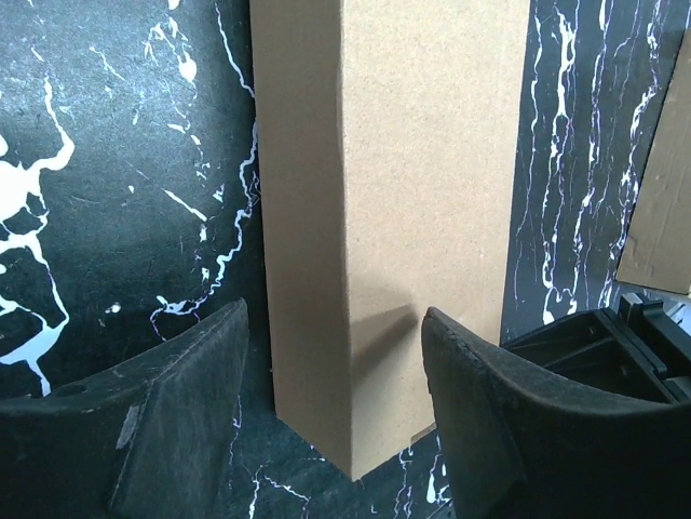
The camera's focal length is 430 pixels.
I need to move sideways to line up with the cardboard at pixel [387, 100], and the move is 1.6 cm right.
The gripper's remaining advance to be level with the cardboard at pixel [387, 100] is 3.4 cm.
